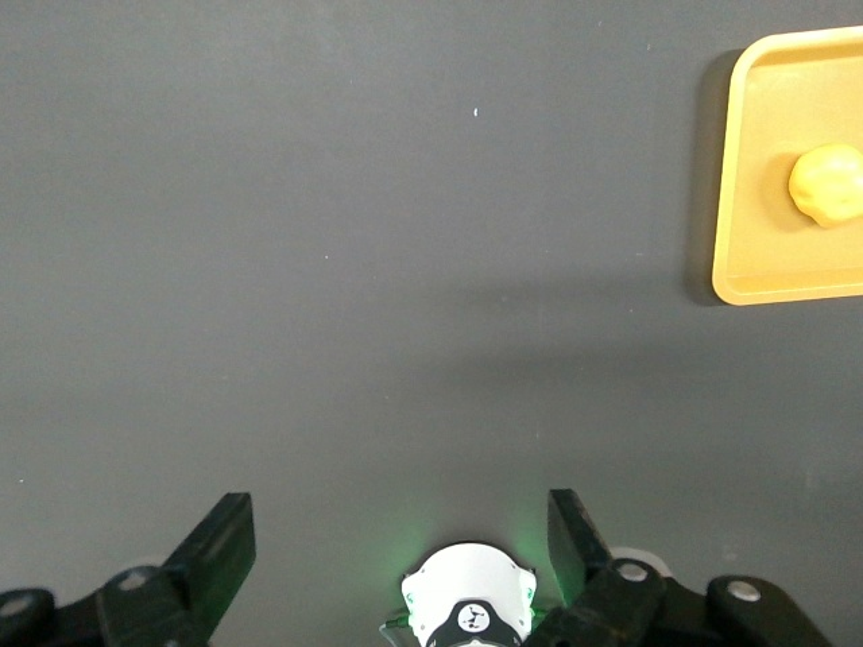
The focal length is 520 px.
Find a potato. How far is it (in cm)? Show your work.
Position in the image: (827, 186)
Edges: (825, 144), (825, 227)
Size in pixels = 227 - 144 = 83 px
Actual size: about 8.0 cm
Depth = focal length * actual size / size in pixels = 520 * 8.0 / 83 = 50.1 cm
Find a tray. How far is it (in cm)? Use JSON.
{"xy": [754, 163], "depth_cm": 53.7}
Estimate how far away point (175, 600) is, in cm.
9.9
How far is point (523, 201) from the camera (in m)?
0.553
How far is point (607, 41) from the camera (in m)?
0.502
